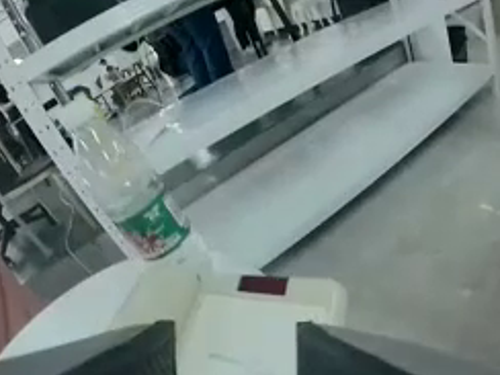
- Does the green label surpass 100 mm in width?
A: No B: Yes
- A: No
